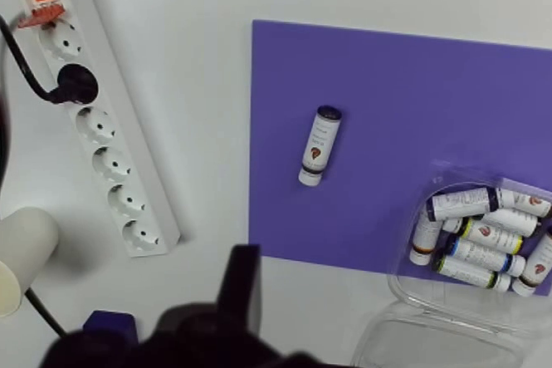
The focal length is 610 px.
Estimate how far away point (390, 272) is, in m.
0.66
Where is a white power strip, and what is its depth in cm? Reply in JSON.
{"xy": [110, 107], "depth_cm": 57.8}
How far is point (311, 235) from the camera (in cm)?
65.7
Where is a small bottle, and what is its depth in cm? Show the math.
Pixel: (318, 146)
Edge pixels: (307, 185), (331, 106)
Apparent size = √((331 - 307)² + (185 - 106)²) = 83 px
Actual size ≈ 8.3 cm
Depth = focal length × actual size / apparent size = 610 × 8.3 / 83 = 61.0 cm
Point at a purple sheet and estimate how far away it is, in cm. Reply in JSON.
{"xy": [359, 81], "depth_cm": 56.7}
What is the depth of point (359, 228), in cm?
64.4
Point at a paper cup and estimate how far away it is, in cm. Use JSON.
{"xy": [20, 248], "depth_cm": 63.4}
